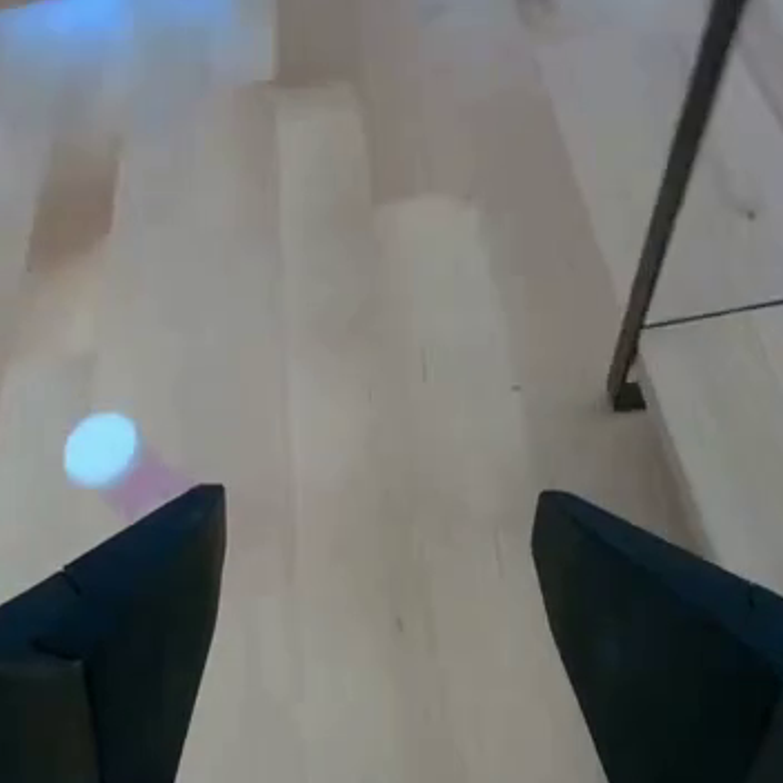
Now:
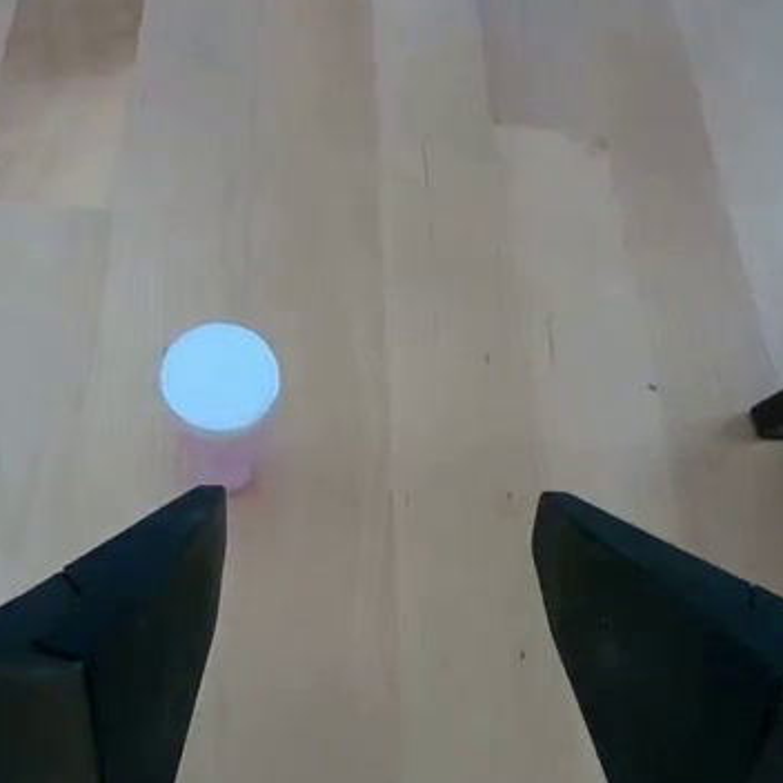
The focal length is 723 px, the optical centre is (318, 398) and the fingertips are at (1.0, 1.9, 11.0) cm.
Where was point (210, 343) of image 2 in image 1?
[97, 429]
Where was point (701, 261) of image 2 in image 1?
[563, 271]
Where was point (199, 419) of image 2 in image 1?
[89, 482]
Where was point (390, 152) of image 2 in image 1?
[294, 252]
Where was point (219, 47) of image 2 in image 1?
[167, 207]
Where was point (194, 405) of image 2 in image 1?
[87, 472]
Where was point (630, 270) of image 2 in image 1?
[496, 295]
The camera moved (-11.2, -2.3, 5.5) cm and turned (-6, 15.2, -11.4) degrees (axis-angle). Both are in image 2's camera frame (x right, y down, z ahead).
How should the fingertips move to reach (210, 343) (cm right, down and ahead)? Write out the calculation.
Same point in image 1: (97, 429)
Lens distortion: small
Corrected for the turn = (97, 429) rotated by (6, -15.2, 11.4) degrees = (-132, 281)
Shift in x = -132 − 210 = -342 px
Pixels from centre = -132 − 318 = -450 px
Depth = (focal length × move right − pixels from centre × move ahead) / shift = (723 × (-11.2) − (-450) × 5.5) / (-342) = (-8097.6 − (-2475)) / (-342) = -5622.6 / (-342) = 16.4 cm
Right of the camera = (x − centre x) × depth / focal length = (210 − 318) × 16.4 / 723 = -2.4 cm
Down from the camera = (y − centre y) × depth / focal length = (343 − 398) × 16.4 / 723 = -1.2 cm
From the fingertips = (right, down, depth) − fingertips = (-2.4, -1.2, 16.4) − (1.0, 1.9, 11.0) = (-3.4, -3.1, 5.4) cm
Would the fingertips close on that exact spot? no
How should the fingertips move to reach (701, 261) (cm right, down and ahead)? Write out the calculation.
Same point in image 1: (563, 271)
Lens distortion: small
Corrected for the turn = (563, 271) rotated by (6, -15.2, 11.4) degrees = (393, 232)
Shift in x = 393 − 701 = -308 px
Pixels from centre = 393 − 318 = 75 px
Depth = (focal length × move right − pixels from centre × move ahead) / shift = (723 × (-11.2) − 75 × 5.5) / (-308) = (-8097.6 − 412.5) / (-308) = -8510.1 / (-308) = 27.6 cm
Right of the camera ≈ 14.8 cm
Down from the camera ≈ -5.3 cm
From the fingertips = (right, down, depth) − fingertips = (14.8, -5.3, 27.6) − (1.0, 1.9, 11.0) = (13.8, -7.2, 16.6) cm
Would the fingertips close on that exact spot? no
